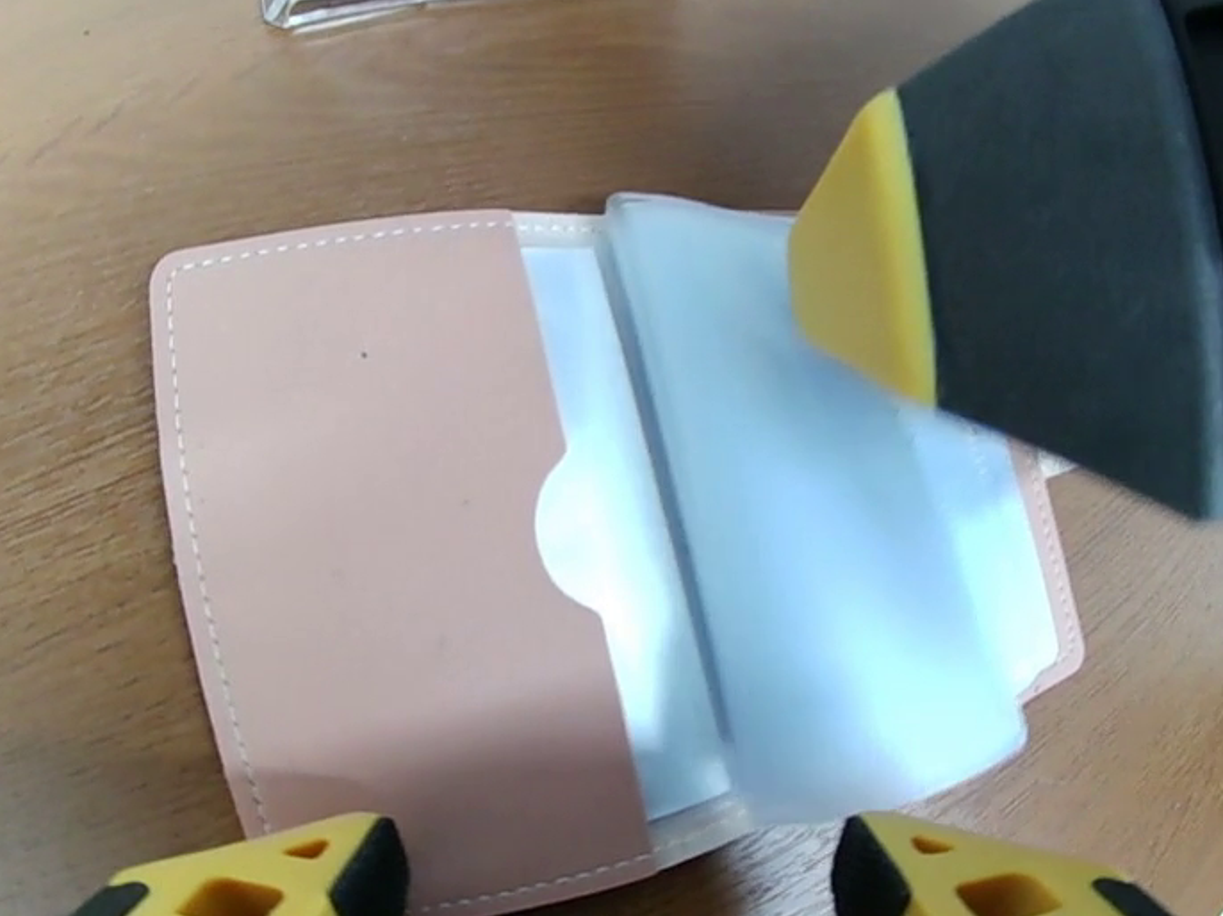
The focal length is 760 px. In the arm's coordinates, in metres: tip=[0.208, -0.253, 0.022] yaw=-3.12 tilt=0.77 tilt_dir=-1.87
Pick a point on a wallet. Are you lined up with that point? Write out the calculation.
Wallet: pixel (571, 574)
Where the gripper would land if lowered straight down: (618, 819)
Offset right in the image ≈ -0.008 m
Offset up in the image ≈ 0.037 m
Image right, in the arm's axes = (cos(yaw), sin(yaw)) = (cos(-3.12), sin(-3.12)) = (-1.000, -0.022)
Image up, in the arm's axes = (-sin(yaw), cos(yaw)) = (0.022, -1.000)
Move = offset right × image right + offset up × image up = -0.008 × (-1.000, -0.022) + 0.037 × (0.022, -1.000) = (0.009, -0.037) m
Goal = tip + move = (0.208, -0.253) + (0.009, -0.037) = (0.217, -0.290) m
Length of the move = √(0.009² + (-0.037)²) = 0.038 m
Lined up (within 0.02 m)? 0.038 ≥ 0.02, so no
